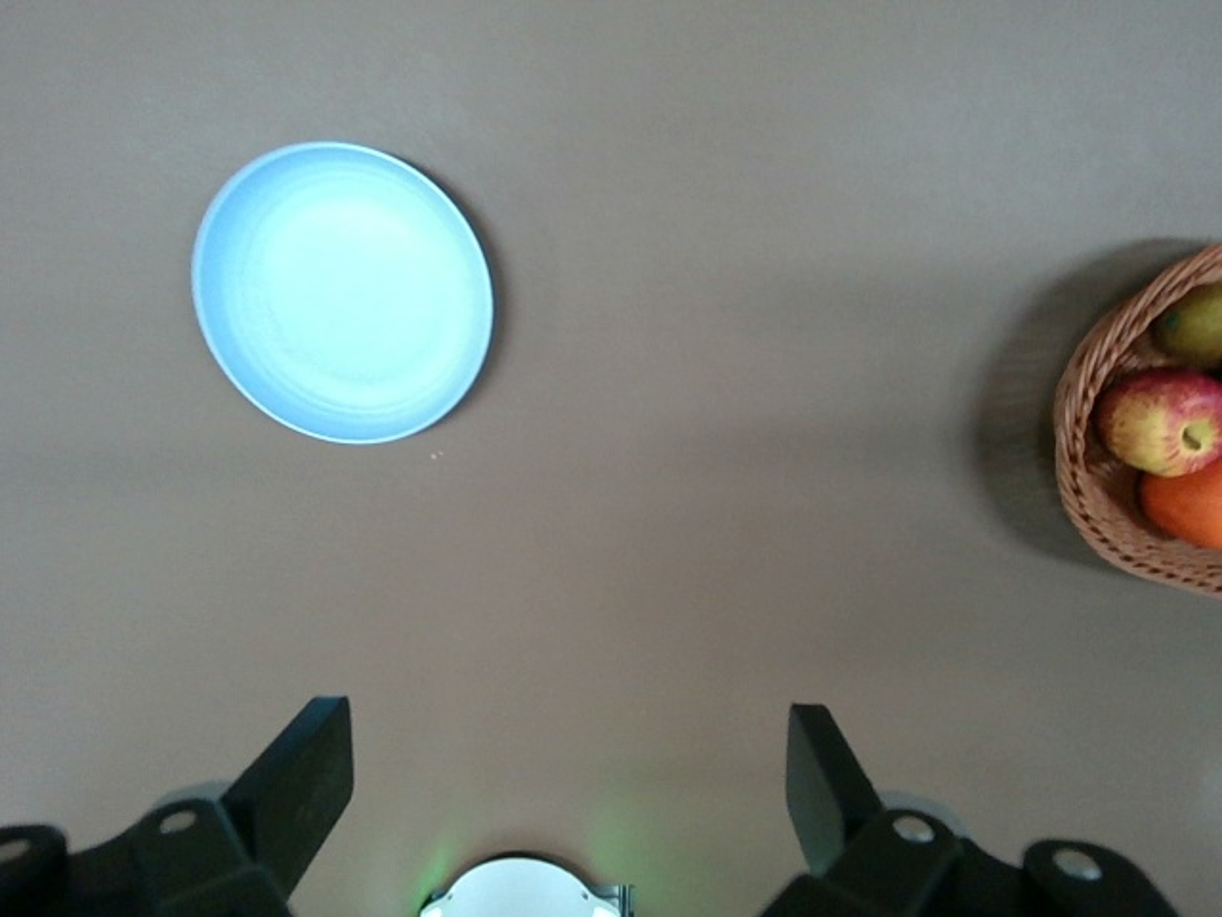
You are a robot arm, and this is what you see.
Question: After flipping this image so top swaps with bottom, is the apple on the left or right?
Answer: right

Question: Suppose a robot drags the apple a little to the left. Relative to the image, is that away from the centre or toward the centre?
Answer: toward the centre

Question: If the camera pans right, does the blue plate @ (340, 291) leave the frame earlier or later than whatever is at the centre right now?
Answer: earlier

